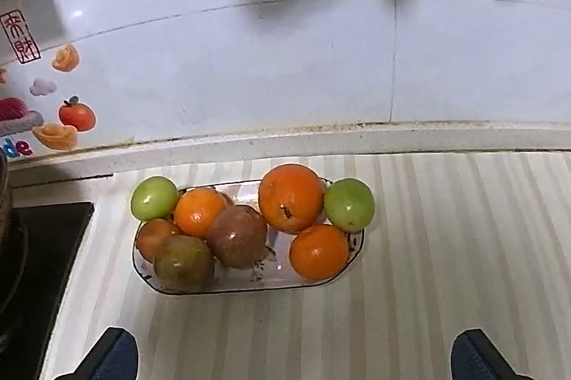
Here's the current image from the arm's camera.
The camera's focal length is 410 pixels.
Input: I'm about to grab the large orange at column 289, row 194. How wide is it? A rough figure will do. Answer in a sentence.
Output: The large orange at column 289, row 194 is approximately 7 centimetres in width.
